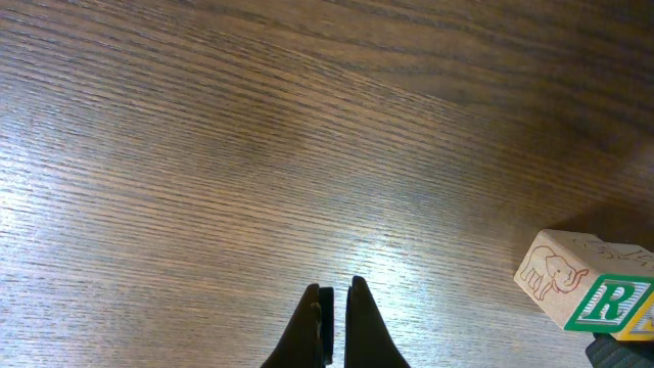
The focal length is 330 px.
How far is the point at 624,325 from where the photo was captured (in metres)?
0.136

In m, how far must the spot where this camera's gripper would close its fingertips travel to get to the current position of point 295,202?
0.041

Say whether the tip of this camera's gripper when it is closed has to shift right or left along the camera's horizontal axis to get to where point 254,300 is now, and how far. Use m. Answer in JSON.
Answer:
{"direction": "left", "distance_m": 0.030}

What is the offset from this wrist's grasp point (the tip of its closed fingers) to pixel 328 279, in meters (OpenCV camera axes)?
(0.002, 0.007, 0.047)

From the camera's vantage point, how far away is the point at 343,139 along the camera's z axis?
0.116 metres

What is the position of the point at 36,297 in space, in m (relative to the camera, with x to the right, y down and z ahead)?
(-0.111, 0.043, 0.125)

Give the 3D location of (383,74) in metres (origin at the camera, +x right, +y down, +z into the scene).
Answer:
(0.019, -0.036, 0.109)

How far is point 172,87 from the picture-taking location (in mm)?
101

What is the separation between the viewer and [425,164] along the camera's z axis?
0.125m

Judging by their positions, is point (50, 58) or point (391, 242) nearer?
point (50, 58)

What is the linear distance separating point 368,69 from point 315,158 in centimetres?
3.5

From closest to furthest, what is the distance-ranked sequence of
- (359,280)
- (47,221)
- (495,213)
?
(359,280)
(47,221)
(495,213)

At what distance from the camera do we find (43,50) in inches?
3.63

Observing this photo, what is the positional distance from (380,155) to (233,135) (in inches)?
2.05

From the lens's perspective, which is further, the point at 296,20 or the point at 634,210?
the point at 634,210

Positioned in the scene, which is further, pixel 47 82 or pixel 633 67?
pixel 633 67

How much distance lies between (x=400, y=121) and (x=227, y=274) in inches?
3.53

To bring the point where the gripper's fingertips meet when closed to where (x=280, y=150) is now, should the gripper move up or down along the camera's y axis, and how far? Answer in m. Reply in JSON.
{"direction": "up", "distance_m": 0.045}

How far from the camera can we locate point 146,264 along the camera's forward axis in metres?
0.126

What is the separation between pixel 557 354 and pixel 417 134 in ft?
0.562

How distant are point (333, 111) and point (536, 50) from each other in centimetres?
7.3

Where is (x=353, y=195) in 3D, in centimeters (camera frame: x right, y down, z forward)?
(1.0, 0.4, 12.7)

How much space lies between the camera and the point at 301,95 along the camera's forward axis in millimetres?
108

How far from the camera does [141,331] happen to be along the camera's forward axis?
0.459 ft

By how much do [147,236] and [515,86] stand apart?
0.471 ft

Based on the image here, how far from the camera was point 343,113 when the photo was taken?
0.113 metres

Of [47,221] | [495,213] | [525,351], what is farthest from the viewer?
[525,351]
